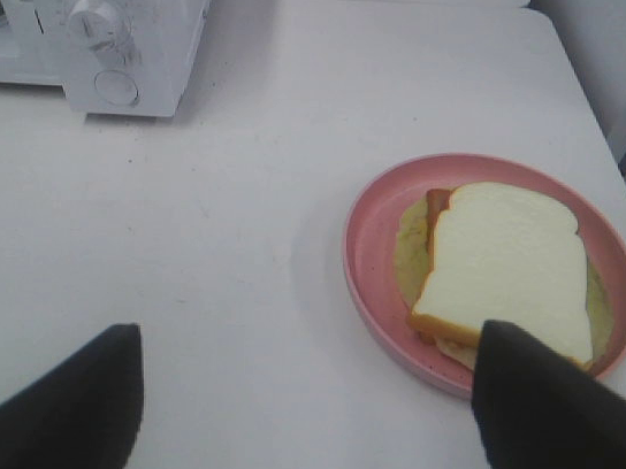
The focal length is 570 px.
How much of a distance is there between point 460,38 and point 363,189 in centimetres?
29.9

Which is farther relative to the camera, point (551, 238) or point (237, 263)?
point (237, 263)

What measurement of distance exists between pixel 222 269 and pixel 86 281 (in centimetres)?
9.8

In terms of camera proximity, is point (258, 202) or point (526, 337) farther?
point (258, 202)

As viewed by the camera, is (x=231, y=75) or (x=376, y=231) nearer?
(x=376, y=231)

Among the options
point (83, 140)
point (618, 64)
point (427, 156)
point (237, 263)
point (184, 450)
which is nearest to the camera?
point (184, 450)

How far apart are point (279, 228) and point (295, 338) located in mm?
99

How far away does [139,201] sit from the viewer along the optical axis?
47.0 centimetres

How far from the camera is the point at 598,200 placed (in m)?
0.49

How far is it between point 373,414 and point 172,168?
26.7 cm

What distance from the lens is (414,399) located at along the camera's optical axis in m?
0.37

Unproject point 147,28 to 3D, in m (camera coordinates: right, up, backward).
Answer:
(-0.128, 0.160, -0.441)

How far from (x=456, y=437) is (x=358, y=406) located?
6.2 cm

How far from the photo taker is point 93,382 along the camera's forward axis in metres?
0.09

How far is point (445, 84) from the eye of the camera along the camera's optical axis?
587 mm

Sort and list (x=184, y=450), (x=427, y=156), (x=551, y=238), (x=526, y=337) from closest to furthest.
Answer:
(x=526, y=337) → (x=184, y=450) → (x=551, y=238) → (x=427, y=156)

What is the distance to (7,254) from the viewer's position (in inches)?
17.04

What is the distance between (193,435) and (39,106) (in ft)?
1.16

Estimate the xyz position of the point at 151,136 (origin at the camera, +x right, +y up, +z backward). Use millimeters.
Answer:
(-147, 89, -519)

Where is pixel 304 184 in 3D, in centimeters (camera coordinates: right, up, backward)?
(-0.7, 4.3, -49.0)

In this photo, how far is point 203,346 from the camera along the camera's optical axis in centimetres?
39.2

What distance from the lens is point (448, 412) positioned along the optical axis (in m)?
0.37

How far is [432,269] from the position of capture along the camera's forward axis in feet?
1.25
